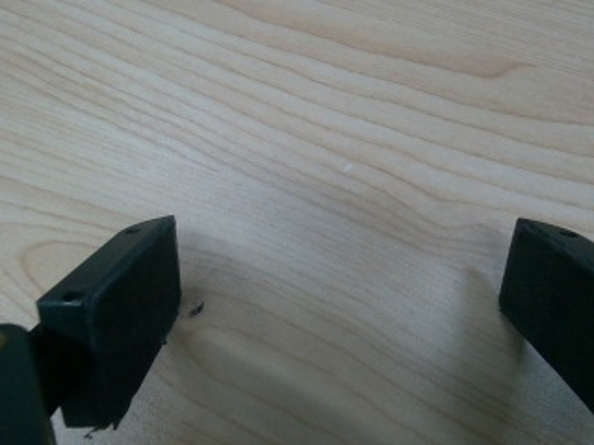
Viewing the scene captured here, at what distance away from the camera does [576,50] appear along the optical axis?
0.462ft

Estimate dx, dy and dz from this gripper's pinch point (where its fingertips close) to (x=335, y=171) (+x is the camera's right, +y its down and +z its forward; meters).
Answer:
(0.002, -0.022, 0.008)

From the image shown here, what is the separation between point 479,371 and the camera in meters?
0.095

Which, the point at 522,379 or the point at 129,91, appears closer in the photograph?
the point at 522,379

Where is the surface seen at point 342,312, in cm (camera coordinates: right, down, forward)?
(1.2, 2.3, 10.2)

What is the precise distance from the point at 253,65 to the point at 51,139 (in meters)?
0.070

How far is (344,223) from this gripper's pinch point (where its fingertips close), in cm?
0.7

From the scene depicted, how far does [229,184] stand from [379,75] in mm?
65

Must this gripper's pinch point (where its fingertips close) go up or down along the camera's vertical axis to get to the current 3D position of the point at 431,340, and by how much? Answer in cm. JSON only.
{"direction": "down", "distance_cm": 2.3}

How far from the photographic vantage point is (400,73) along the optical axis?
0.137 meters

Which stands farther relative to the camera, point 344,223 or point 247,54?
point 247,54

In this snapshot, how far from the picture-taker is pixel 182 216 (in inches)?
4.52

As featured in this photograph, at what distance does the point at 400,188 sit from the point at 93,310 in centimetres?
8.6

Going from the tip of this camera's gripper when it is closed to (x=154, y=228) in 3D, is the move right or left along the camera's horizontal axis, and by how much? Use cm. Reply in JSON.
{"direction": "left", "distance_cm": 3.9}

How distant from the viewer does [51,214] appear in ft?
0.381

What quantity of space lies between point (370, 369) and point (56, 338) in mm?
66

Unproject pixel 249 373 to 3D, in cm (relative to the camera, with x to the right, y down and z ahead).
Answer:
(-1.1, 3.6, 9.6)

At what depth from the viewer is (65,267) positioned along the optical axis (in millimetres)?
109

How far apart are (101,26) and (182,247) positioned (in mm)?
99

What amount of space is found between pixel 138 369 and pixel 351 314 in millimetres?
51

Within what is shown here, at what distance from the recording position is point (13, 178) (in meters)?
0.122

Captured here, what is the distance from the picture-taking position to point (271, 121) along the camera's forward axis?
0.129 metres

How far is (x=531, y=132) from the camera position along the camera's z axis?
0.410ft

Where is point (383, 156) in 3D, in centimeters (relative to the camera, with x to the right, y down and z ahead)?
(2.6, -2.0, 12.2)
